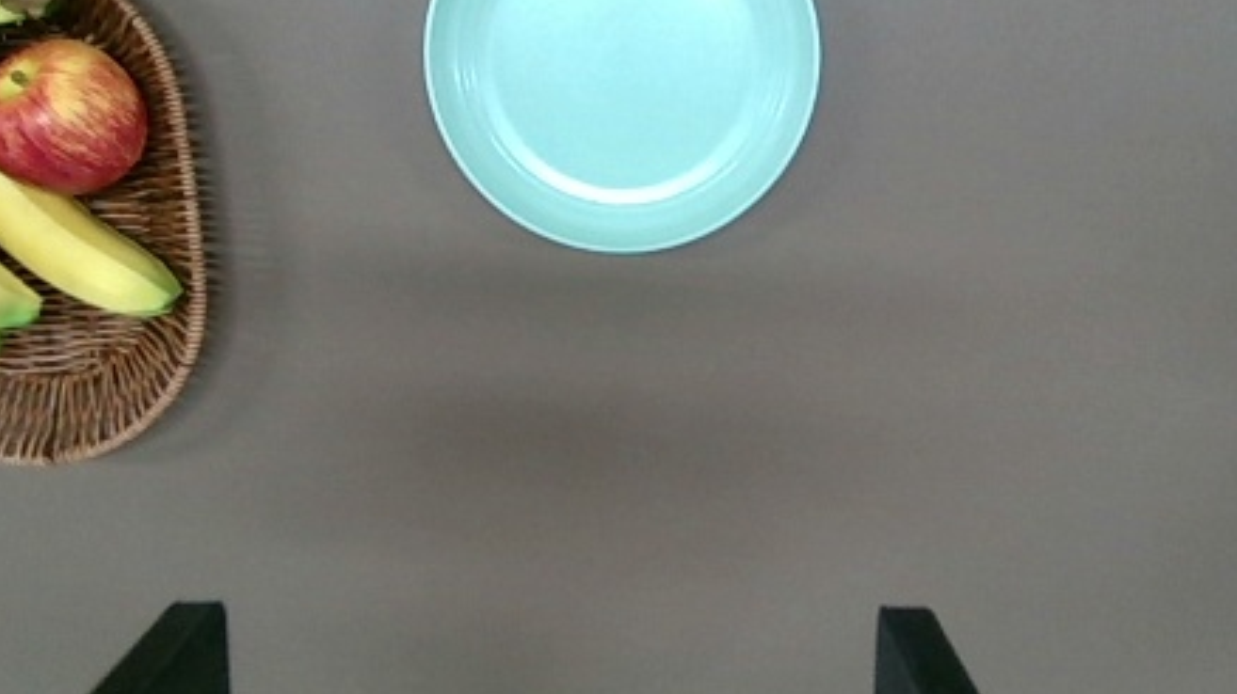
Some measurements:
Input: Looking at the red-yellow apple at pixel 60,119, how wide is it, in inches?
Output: 2.9 in
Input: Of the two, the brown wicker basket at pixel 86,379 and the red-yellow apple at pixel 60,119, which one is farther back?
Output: the brown wicker basket
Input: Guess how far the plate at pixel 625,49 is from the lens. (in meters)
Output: 0.567 m
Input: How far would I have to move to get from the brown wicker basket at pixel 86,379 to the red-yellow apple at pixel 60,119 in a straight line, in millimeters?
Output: 169 mm
